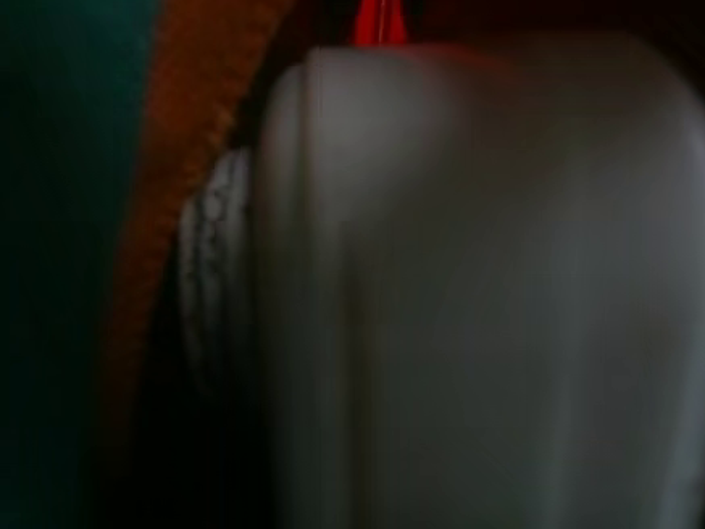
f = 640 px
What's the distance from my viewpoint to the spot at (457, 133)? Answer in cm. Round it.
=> 6 centimetres
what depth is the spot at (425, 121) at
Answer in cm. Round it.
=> 6 centimetres
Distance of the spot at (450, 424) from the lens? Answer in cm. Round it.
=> 6 centimetres
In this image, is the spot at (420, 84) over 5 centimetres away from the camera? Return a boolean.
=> True
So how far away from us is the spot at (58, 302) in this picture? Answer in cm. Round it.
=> 5 centimetres
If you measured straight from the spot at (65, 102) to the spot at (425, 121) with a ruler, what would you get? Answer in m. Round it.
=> 0.03 metres
